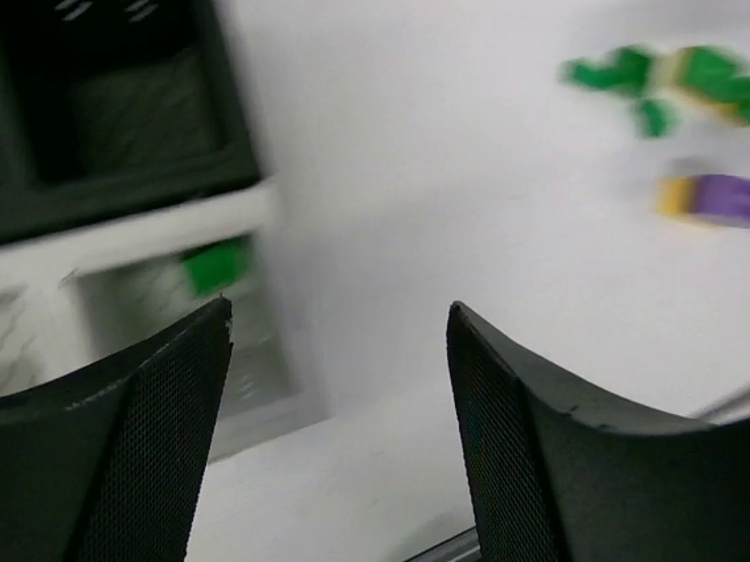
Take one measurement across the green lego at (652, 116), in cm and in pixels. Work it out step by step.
Physical size: about 3.0 cm
Endpoints: (652, 99), (652, 136)
Apparent size = 136 - 99 = 37 px
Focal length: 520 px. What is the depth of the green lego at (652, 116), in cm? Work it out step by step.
Depth = focal length * physical size / apparent size = 520 * 3.0 / 37 = 42.2 cm
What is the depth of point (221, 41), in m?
0.21
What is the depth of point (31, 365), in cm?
29.1
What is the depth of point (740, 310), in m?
0.47
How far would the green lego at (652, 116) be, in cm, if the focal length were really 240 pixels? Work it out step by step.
Depth = focal length * physical size / apparent size = 240 * 3.0 / 37 = 19.5 cm
